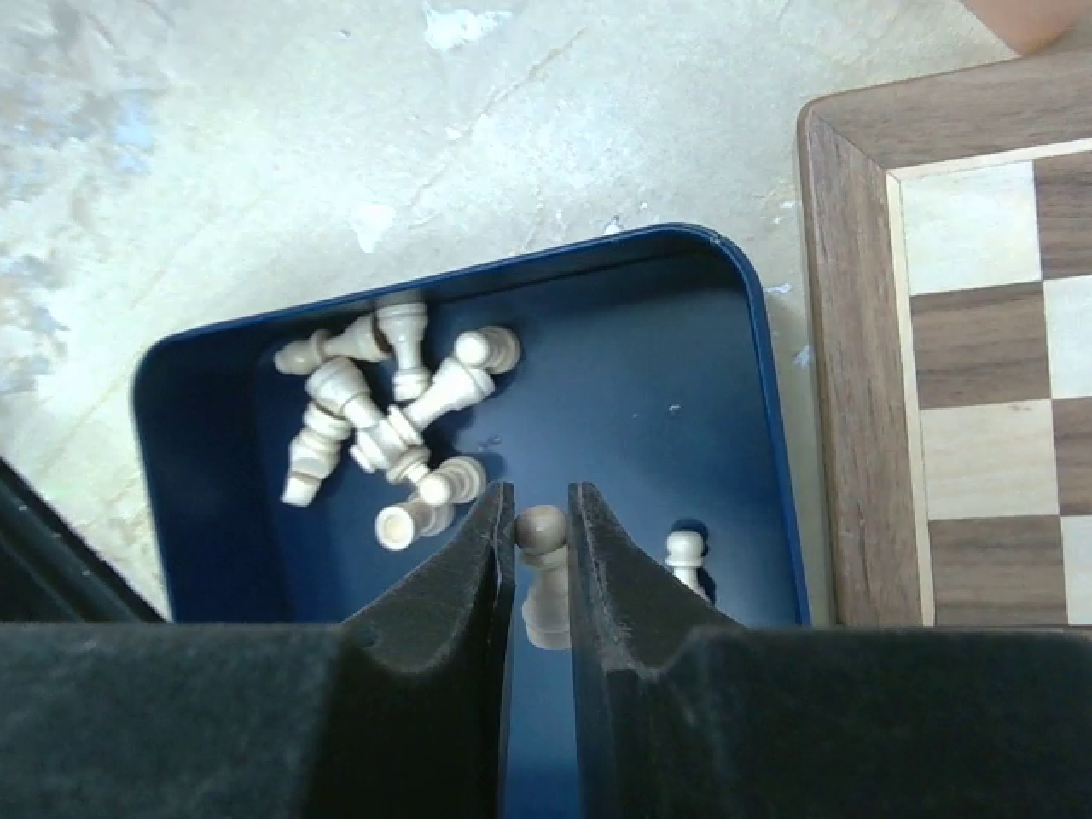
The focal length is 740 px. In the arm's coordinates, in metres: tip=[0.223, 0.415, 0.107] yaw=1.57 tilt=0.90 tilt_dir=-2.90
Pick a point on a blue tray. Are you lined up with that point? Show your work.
Blue tray: at (633, 408)
Spot straight below the gripper: (627, 460)
Offset right in the image ~ 0.003 m
Offset up in the image ~ 0.016 m
Image right, in the arm's axes = (cos(yaw), sin(yaw)) = (cos(1.57), sin(1.57)) = (0.001, 1.000)
Image up, in the arm's axes = (-sin(yaw), cos(yaw)) = (-1.000, 0.001)
Move = offset right * image right + offset up * image up = 0.003 * (0.001, 1.000) + 0.016 * (-1.000, 0.001) = (-0.016, 0.003) m
New position = tip + move = (0.223, 0.415) + (-0.016, 0.003) = (0.207, 0.418) m
Distance to move = sqrt((-0.016)**2 + 0.003**2) = 0.016 m
Lined up (within 0.02 m)? 0.016 < 0.02, so yes
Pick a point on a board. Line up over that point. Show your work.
Board: at (1034, 229)
Spot straight below the gripper: (627, 460)
Offset right in the image ~ 0.107 m
Offset up in the image ~ 0.062 m
Image right, in the arm's axes = (cos(yaw), sin(yaw)) = (cos(1.57), sin(1.57)) = (0.001, 1.000)
Image up, in the arm's axes = (-sin(yaw), cos(yaw)) = (-1.000, 0.001)
Move = offset right * image right + offset up * image up = 0.107 * (0.001, 1.000) + 0.062 * (-1.000, 0.001) = (-0.062, 0.107) m
New position = tip + move = (0.223, 0.415) + (-0.062, 0.107) = (0.161, 0.522) m
Distance to move = sqrt((-0.062)**2 + 0.107**2) = 0.124 m
Already lined up (within 0.02 m)? 0.124 >= 0.02, so no
